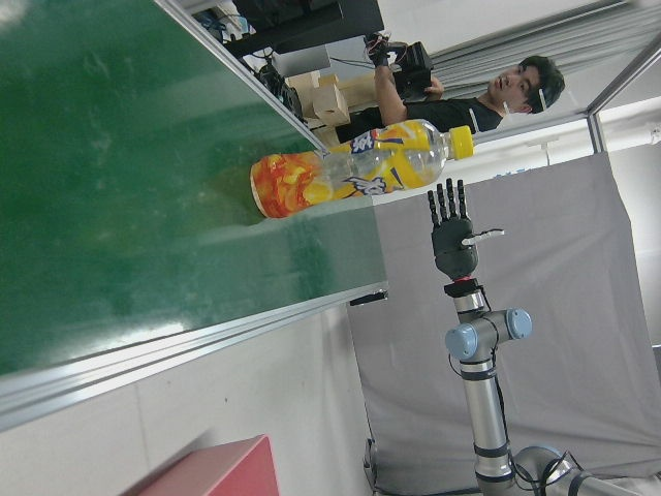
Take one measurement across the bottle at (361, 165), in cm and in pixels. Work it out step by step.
True span ≈ 6.0 cm
Edges: (355, 138), (369, 195)
Apparent span = sqrt((369 - 355)^2 + (195 - 138)^2) = 59 px
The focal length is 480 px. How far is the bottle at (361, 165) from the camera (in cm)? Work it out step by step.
Distance = focal length * true span / apparent span = 480 * 6.0 / 59 = 48.8 cm
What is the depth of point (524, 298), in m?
1.541
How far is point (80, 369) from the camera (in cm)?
21.0
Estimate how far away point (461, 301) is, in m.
1.227
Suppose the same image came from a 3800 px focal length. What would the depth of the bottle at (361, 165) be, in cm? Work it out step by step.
Distance = focal length * true span / apparent span = 3800 * 6.0 / 59 = 386.4 cm
